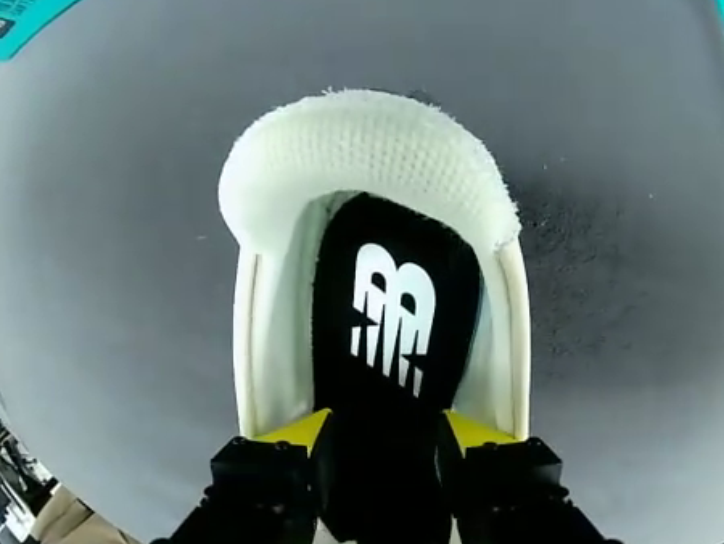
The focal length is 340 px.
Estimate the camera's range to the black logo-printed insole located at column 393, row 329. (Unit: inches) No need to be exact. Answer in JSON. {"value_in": 5}
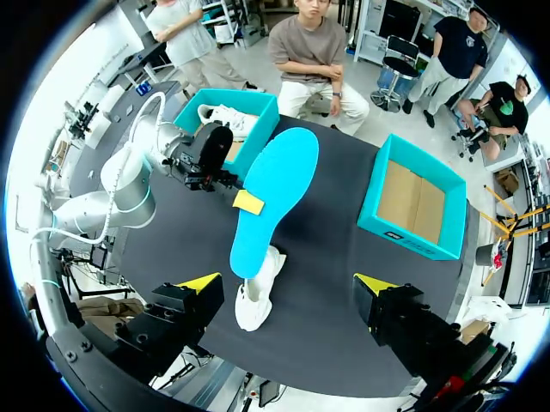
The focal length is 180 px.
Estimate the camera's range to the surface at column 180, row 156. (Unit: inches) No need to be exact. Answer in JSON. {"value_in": 10}
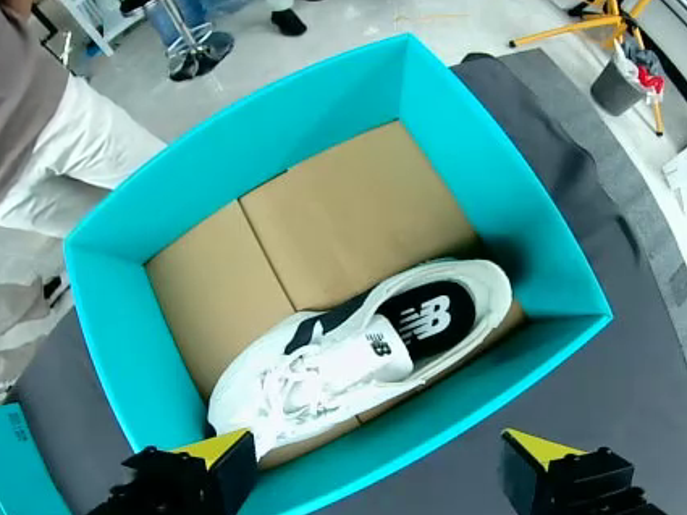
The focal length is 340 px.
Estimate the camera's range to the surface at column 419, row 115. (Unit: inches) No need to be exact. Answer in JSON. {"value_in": 13}
